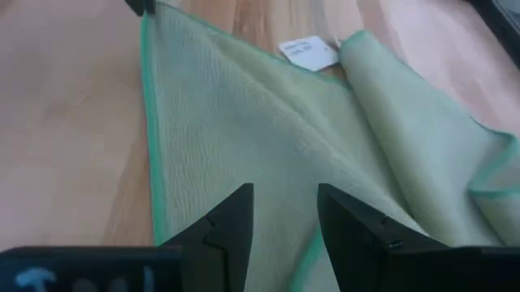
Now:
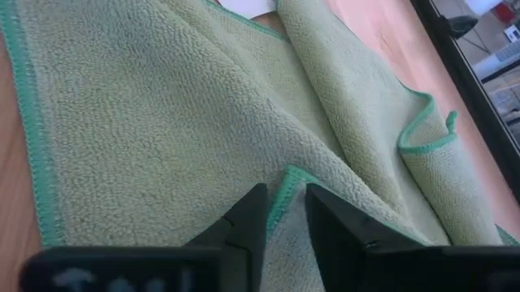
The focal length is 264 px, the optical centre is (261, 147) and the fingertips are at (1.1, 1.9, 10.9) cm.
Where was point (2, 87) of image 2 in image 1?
[140, 135]
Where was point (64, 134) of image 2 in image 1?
[172, 167]
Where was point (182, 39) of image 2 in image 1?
[256, 96]
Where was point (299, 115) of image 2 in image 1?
[358, 157]
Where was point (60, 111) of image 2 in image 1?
[171, 150]
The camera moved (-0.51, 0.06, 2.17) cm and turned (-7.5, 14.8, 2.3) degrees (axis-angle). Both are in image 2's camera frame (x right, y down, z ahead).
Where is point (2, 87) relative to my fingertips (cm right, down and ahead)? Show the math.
Match in image 1: (140, 135)
Lens distortion: small
Without the rotation = (140, 135) rotated by (7.5, -14.8, -2.3) degrees = (40, 102)
Shift in x = 40 - 2 = 38 px
Pixels from centre = 40 - 261 = -221 px
Depth = (focal length × move right - pixels from centre × move ahead) / shift = (264 × (-0.51) - (-221) × 2.17) / 38 = (-134.64 - (-479.57)) / 38 = 344.93 / 38 = 9.1 cm
Right of the camera = (x - centre x) × depth / focal length = (2 - 261) × 9.1 / 264 = -8.9 cm
Down from the camera = (y - centre y) × depth / focal length = (87 - 147) × 9.1 / 264 = -2.1 cm
From the fingertips = (right, down, depth) - fingertips = (-8.9, -2.1, 9.1) - (1.1, 1.9, 10.9) = (-10.0, -4.0, -1.8) cm
Between the fingers? no
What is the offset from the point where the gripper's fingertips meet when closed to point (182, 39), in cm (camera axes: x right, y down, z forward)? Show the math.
Match in image 1: (256, 96)
Lens distortion: small
Without the rotation = (256, 96) rotated by (7.5, -14.8, -2.3) degrees = (181, 58)
Shift in y = 58 - 39 = 19 px
Pixels from centre = 58 - 147 = -89 px
Depth = (focal length × move down - pixels from centre × move ahead) / shift = (264 × 0.06 - (-89) × 2.17) / 19 = (15.84 - (-193.13)) / 19 = 208.97 / 19 = 11.0 cm
Right of the camera = (x - centre x) × depth / focal length = (182 - 261) × 11.0 / 264 = -3.3 cm
Down from the camera = (y - centre y) × depth / focal length = (39 - 147) × 11.0 / 264 = -4.5 cm
From the fingertips = (right, down, depth) - fingertips = (-3.3, -4.5, 11.0) - (1.1, 1.9, 10.9) = (-4.4, -6.4, 0.1) cm
Between the fingers? no
